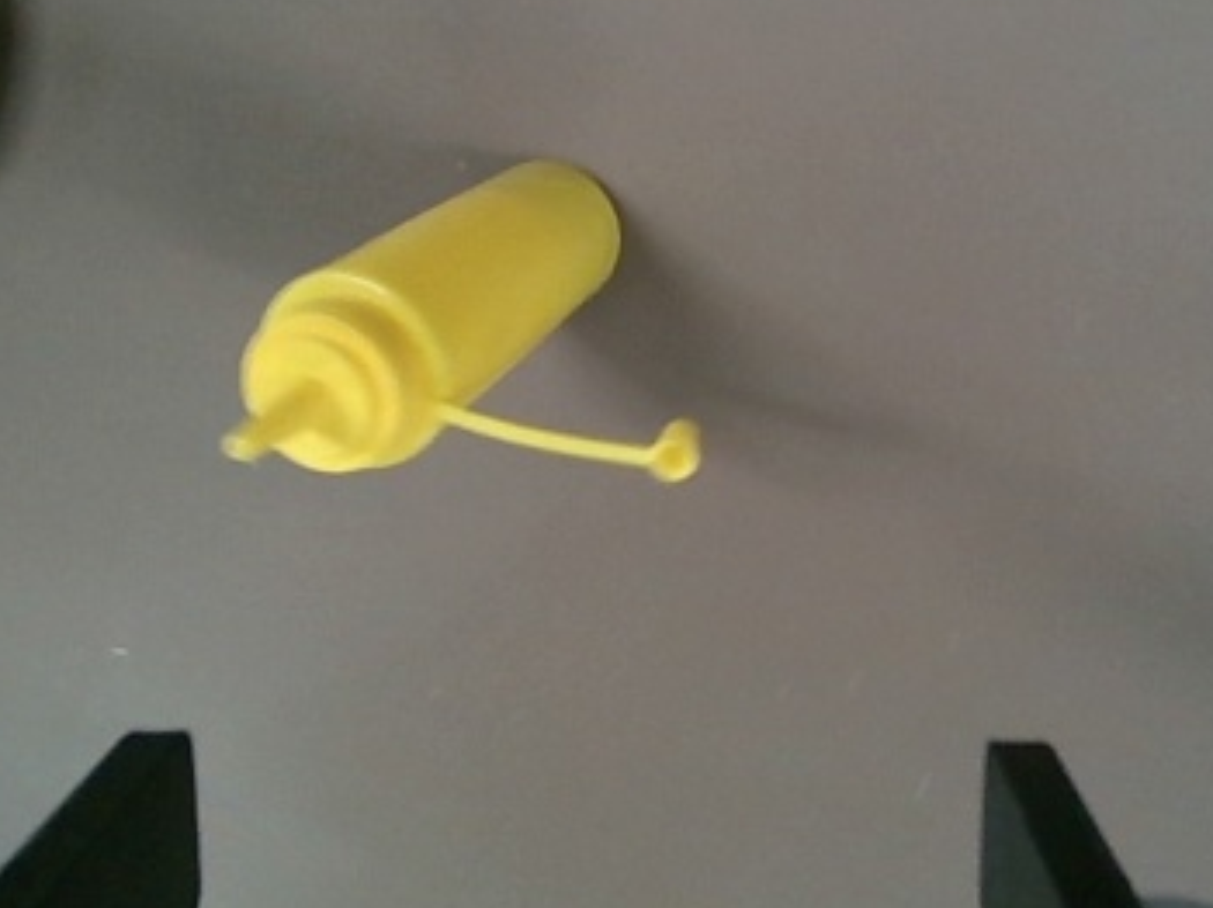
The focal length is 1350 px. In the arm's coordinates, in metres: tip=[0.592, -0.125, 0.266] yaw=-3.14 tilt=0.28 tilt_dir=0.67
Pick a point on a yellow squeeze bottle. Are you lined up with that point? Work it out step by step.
Yellow squeeze bottle: pixel (424, 327)
Going straight down, the gripper lands at: (839, 235)
Offset right in the picture ≈ -0.080 m
Offset up in the picture ≈ 0.008 m, after correcting for the viewing angle (in raw pixels, the point is below the landing spot)
Picture right, in the arm's axes = (cos(yaw), sin(yaw)) = (cos(-3.14), sin(-3.14)) = (-1.000, -0.002)
Picture up, in the arm's axes = (-sin(yaw), cos(yaw)) = (0.002, -1.000)
Move = offset right × picture right + offset up × picture up = -0.080 × (-1.000, -0.002) + 0.008 × (0.002, -1.000) = (0.080, -0.008) m
New position = tip + move = (0.592, -0.125) + (0.080, -0.008) = (0.672, -0.133) m
Distance to move = √(0.080² + (-0.008)²) = 0.080 m
Lined up (within 0.02 m)? 0.080 ≥ 0.02, so no
